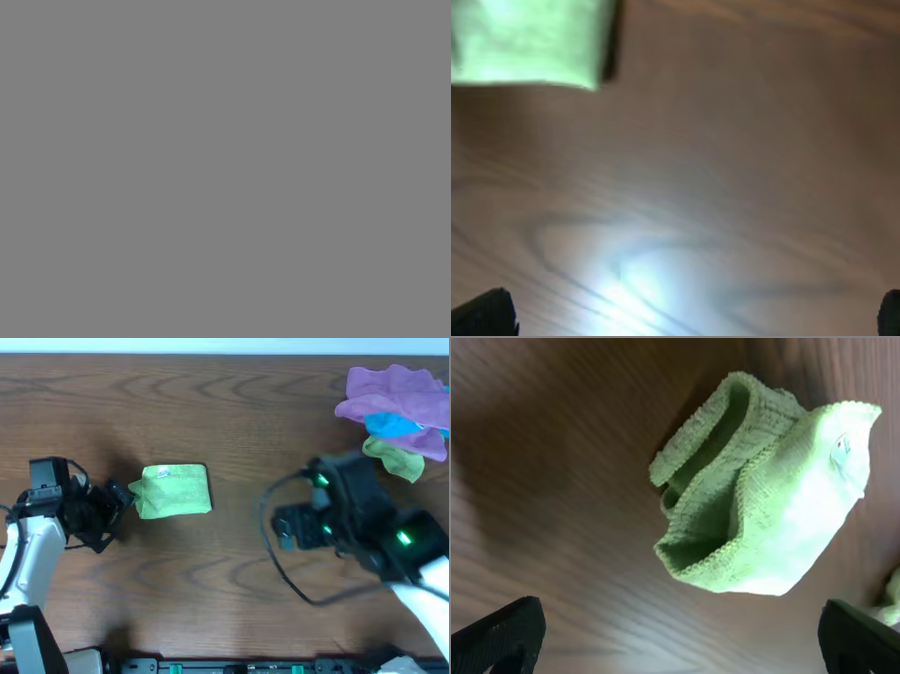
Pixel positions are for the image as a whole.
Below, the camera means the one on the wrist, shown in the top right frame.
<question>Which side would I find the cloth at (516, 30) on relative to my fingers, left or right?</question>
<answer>Left.</answer>
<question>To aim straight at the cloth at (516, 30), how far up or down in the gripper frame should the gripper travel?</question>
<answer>Up by 58 millimetres.</answer>
